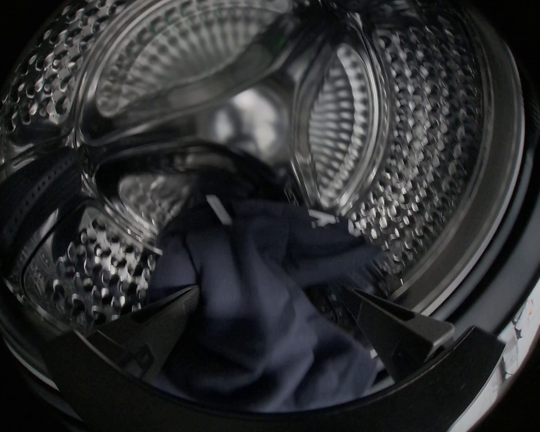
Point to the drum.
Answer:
[428, 141]

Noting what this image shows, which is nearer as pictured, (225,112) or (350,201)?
(225,112)

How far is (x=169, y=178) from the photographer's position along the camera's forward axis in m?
0.172

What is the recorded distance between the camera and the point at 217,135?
0.146 m

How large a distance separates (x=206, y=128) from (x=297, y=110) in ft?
0.337

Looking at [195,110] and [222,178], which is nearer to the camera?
[195,110]

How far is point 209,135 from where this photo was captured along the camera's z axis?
0.469 feet

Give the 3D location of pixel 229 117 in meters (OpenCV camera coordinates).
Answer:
(-0.043, -0.106, 0.136)

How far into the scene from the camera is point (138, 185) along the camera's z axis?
16.0 centimetres

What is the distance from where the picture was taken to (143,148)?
5.21 inches

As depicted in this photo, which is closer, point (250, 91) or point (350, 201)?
point (250, 91)

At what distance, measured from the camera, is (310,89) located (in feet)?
0.436

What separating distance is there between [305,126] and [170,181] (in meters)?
0.193

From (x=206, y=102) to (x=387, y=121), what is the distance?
0.972 feet

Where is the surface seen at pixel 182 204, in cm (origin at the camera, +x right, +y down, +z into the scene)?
(-13.6, -1.7, 20.7)

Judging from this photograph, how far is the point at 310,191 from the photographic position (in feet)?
0.726

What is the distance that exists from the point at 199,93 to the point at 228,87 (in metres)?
0.030

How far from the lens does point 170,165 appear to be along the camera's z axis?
0.516ft
